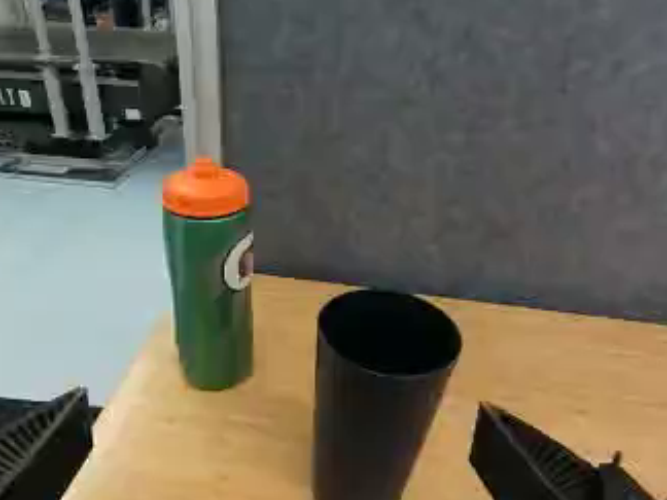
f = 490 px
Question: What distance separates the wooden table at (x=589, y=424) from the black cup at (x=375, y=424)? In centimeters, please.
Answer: 29.3

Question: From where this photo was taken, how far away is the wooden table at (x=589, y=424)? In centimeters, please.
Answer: 46.3

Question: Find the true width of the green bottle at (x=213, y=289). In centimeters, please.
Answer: 7.0

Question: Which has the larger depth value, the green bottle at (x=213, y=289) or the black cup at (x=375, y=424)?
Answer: green bottle

